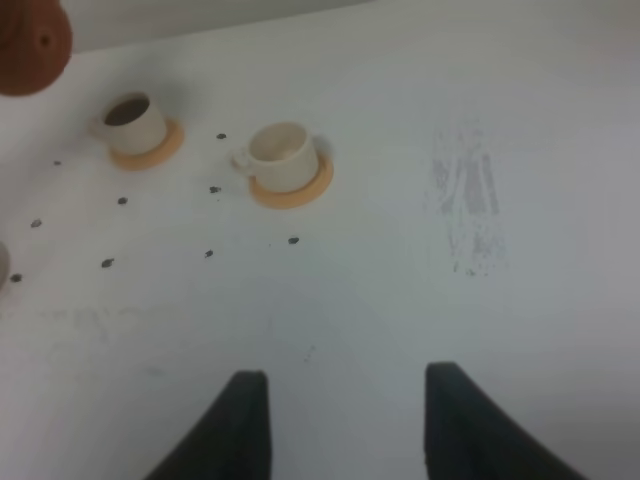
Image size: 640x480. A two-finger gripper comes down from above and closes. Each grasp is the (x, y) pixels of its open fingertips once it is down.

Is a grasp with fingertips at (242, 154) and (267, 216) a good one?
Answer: No

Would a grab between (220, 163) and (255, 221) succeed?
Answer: No

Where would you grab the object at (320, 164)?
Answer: [[241, 193], [324, 138]]

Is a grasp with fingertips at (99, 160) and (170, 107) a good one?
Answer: Yes

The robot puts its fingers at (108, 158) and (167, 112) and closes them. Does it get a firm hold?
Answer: Yes

